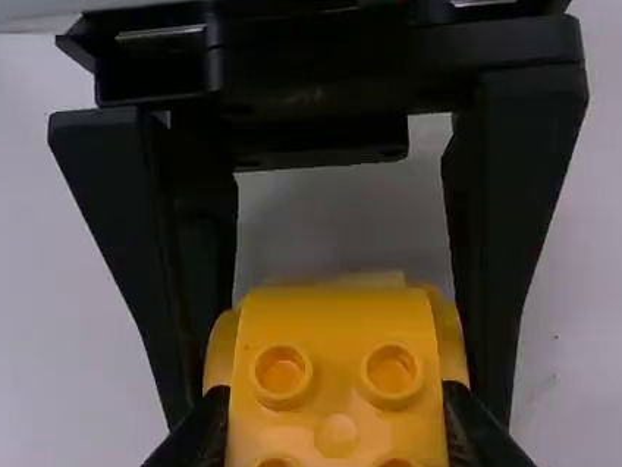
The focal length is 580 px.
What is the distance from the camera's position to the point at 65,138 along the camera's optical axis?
10.5 cm

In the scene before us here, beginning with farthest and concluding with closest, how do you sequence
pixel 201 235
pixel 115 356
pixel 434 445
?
pixel 115 356 > pixel 201 235 > pixel 434 445

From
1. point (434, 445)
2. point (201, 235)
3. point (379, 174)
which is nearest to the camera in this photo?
point (434, 445)

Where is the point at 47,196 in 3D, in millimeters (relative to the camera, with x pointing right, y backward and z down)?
(-88, -196, -13)

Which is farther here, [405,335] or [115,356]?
[115,356]

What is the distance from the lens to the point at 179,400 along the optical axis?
0.396ft

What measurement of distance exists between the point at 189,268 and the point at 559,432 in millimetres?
92

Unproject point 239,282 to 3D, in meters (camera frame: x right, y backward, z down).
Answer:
(-0.020, -0.167, 0.014)

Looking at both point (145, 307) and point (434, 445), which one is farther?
point (145, 307)

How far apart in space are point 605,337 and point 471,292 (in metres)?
0.053

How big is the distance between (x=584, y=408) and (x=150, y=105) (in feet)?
0.385

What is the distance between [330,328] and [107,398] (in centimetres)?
8.6

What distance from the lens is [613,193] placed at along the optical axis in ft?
0.540

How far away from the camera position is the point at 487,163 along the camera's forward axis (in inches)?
3.92

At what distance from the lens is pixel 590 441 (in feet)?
0.424

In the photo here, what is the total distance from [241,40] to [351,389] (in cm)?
6.1

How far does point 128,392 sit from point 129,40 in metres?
0.091

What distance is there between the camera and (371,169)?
0.183m

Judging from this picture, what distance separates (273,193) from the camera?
0.183m

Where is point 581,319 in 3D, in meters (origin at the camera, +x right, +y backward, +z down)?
(0.070, -0.145, 0.022)

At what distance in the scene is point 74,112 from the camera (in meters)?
0.105

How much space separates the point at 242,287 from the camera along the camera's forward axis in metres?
0.166

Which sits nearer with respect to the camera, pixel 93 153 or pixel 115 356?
pixel 93 153
